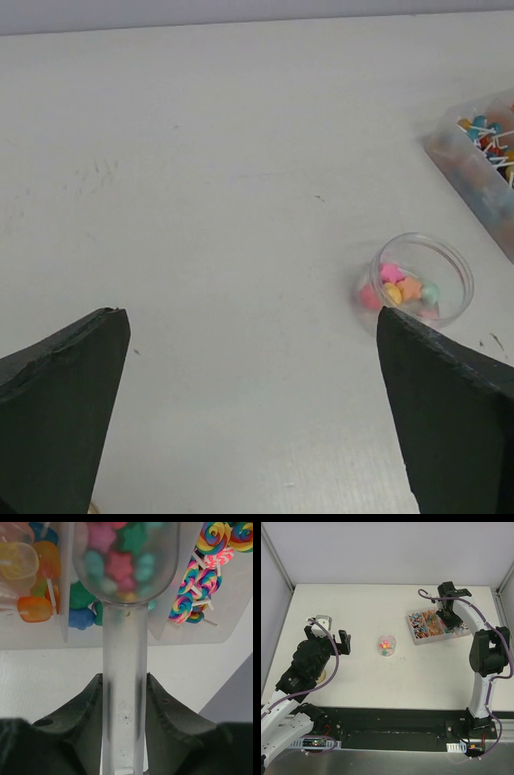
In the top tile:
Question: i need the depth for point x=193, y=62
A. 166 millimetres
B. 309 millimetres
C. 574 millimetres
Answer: C.

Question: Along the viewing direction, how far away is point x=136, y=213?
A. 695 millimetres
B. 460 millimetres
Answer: B.

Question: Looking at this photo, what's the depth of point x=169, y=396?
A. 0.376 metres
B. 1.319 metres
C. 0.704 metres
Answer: A.

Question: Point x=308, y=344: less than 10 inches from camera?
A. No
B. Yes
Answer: A.

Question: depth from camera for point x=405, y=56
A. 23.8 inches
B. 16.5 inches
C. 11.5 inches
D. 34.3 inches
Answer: A.

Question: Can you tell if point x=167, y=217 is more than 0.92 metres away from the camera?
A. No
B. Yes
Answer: A.

